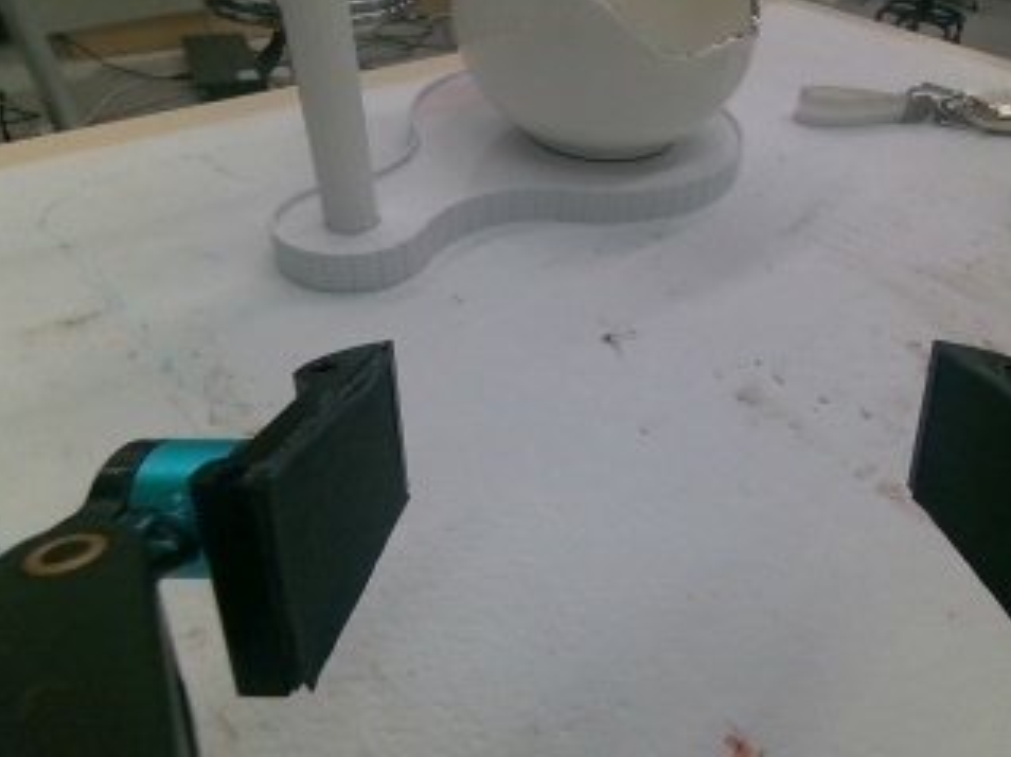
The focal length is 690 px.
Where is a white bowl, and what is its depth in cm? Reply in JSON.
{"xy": [605, 68], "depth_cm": 26.5}
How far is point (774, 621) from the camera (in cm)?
16.8
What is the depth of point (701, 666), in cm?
15.8
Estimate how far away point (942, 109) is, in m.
0.43
